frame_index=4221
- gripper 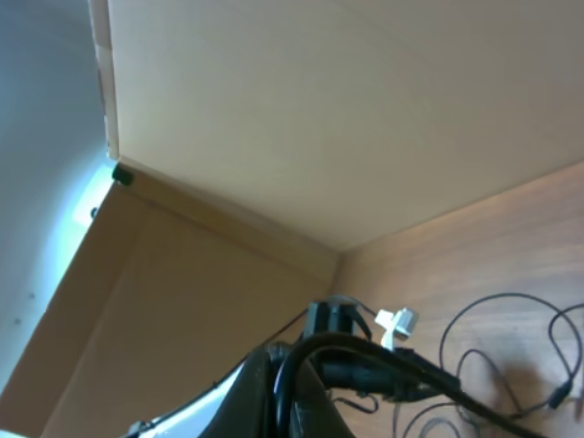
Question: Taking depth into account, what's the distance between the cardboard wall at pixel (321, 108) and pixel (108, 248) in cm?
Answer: About 78.9 cm.

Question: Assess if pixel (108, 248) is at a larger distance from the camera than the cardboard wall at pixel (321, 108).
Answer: Yes.

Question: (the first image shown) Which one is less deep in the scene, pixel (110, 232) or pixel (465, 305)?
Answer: Pixel (465, 305).

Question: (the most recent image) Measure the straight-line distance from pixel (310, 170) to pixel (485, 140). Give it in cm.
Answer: About 37.9 cm.

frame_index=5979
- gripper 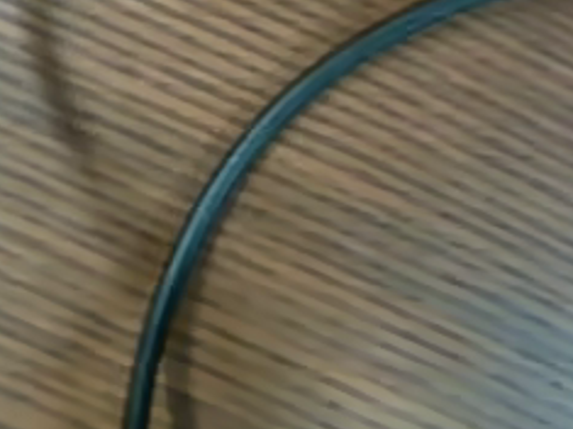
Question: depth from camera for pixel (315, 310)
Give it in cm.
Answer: About 11.3 cm.

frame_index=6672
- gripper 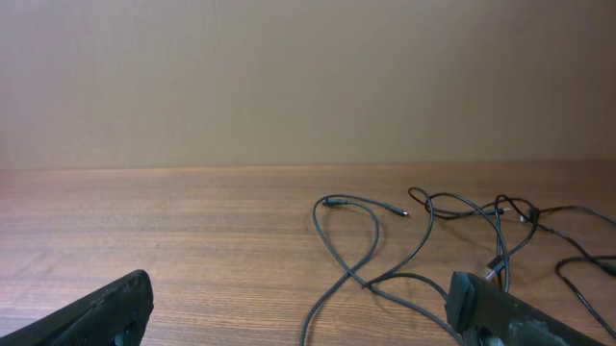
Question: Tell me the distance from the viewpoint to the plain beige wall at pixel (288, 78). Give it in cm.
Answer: About 57.0 cm.

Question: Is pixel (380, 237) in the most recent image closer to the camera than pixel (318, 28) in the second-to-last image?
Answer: No.

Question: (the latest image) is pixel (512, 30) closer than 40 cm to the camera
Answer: No.

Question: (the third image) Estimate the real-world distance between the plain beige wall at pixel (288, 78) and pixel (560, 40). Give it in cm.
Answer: About 45.0 cm.

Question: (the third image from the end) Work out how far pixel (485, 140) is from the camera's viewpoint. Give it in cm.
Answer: About 63.9 cm.

